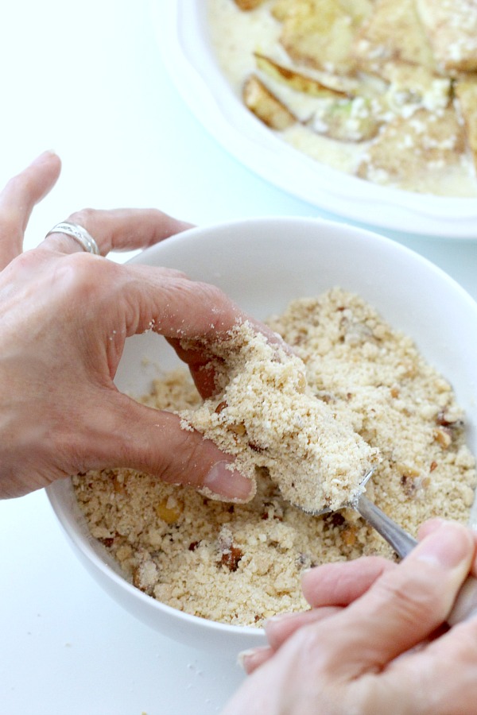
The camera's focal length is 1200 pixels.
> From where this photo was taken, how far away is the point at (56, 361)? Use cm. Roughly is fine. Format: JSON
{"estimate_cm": 38}
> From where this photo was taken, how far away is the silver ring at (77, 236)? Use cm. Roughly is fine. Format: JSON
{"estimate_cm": 43}
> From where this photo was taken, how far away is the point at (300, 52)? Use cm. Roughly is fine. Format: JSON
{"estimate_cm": 58}
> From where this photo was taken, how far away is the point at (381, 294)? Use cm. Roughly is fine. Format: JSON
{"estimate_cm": 47}
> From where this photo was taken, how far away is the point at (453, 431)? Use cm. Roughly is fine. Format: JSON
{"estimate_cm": 45}
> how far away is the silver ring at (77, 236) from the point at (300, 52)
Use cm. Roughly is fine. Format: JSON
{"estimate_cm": 20}
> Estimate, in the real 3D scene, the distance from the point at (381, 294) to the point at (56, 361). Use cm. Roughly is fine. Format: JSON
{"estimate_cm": 15}
